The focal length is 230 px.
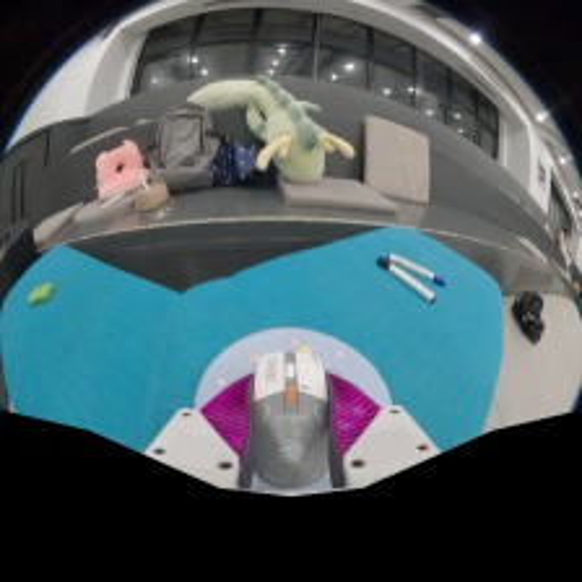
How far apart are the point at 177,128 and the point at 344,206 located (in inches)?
31.62

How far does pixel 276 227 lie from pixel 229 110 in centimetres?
74.2

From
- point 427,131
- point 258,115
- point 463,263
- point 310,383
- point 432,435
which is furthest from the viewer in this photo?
point 427,131

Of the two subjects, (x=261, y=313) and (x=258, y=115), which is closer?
(x=261, y=313)

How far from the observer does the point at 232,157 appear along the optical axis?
2.759 ft

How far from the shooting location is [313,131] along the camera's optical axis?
656 millimetres

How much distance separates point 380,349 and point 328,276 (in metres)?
0.17

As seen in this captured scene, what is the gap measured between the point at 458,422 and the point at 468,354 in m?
0.13

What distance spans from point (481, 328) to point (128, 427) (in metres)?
0.56

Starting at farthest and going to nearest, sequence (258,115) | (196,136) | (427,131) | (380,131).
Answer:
1. (427,131)
2. (380,131)
3. (258,115)
4. (196,136)

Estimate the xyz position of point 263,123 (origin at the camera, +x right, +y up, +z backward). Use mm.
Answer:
(-125, 754, -818)

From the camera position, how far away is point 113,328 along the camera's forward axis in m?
0.25

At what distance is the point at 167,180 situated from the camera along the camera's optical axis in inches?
29.95

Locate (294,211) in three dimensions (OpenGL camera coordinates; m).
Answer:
(0.011, 0.246, -0.685)

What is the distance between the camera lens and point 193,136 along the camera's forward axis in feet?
2.46

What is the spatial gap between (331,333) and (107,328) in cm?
32.6

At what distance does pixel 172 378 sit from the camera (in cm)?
21.2

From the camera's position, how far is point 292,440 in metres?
0.10

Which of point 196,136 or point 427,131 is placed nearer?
point 196,136

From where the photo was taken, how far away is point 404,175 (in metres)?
1.05

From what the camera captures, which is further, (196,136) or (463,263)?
(196,136)

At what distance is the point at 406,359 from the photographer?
0.848 feet

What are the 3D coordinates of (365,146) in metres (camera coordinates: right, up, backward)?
(0.391, 0.761, -0.985)
